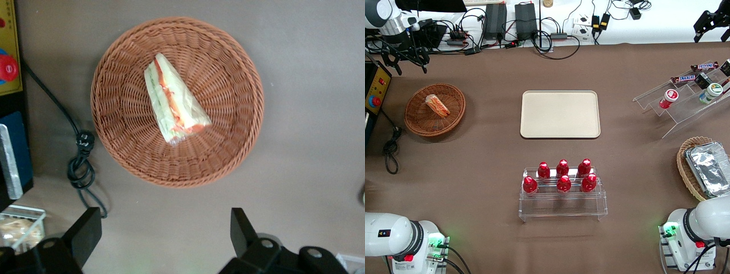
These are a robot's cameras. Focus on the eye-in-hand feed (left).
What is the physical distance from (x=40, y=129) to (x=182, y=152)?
304 millimetres

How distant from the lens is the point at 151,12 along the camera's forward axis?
0.365 metres

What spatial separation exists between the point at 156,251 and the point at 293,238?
341mm

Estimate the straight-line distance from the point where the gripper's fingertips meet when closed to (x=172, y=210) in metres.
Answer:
0.373

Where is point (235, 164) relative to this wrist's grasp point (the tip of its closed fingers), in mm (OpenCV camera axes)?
(105, -8, 232)

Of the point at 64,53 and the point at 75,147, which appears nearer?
the point at 64,53

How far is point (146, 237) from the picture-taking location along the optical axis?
1.837 feet

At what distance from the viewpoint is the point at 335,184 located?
45.7cm

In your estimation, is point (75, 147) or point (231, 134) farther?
point (75, 147)

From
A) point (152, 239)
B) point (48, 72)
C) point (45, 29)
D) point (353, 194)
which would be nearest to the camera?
point (45, 29)

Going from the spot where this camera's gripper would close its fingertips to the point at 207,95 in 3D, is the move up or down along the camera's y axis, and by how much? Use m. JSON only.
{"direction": "up", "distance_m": 0.131}

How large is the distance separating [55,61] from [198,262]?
1.877 ft

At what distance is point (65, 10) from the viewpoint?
1.228ft

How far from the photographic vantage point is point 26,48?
40.4cm

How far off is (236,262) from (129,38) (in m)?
0.337

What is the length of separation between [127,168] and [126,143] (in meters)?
0.050

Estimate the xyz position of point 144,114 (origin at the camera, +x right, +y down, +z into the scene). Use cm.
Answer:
(-7.5, -4.7, 42.1)

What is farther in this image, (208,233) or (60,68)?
(208,233)

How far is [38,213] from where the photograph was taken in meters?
0.550

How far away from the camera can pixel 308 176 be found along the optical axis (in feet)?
1.491

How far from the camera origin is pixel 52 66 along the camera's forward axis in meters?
0.412

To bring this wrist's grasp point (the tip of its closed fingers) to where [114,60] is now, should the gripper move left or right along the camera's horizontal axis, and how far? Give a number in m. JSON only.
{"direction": "left", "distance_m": 0.100}

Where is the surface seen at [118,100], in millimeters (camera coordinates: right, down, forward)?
(-124, -75, 416)

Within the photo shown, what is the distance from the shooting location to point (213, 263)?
576mm

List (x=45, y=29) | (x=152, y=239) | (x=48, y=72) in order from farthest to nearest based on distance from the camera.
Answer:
(x=152, y=239) > (x=48, y=72) > (x=45, y=29)

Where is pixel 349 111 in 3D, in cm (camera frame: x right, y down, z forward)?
(29.9, -5.1, 39.7)

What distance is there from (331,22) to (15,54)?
1.742 ft
